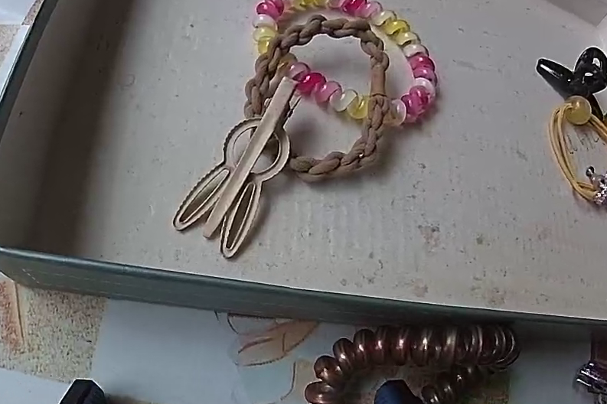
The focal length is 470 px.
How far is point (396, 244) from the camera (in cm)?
14.4
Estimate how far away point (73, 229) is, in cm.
13.4
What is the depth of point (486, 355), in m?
0.108
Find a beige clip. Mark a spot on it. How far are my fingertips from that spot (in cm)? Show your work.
Where the fingertips would meet: at (238, 387), depth ≈ 13.1 cm
Beige clip: at (226, 194), depth ≈ 13.9 cm
Forward = object depth - fingertip depth = 13.9 - 13.1 = 0.8 cm
Right of the fingertips ≈ -0.3 cm
Down from the fingertips ≈ -5.5 cm
Straight-line distance = √(forward² + right² + down²) = √(0.8² + (-0.3)² + (-5.5)²) = 5.6 cm
